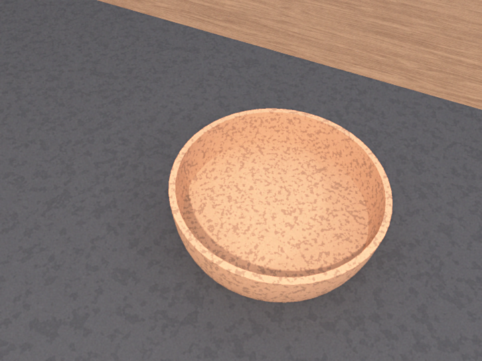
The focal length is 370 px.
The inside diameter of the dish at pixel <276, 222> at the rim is 0.140 metres.
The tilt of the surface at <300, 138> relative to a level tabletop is 82°.
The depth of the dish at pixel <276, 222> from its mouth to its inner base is 0.030 metres.
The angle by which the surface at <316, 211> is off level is 0°.
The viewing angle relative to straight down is 39°.
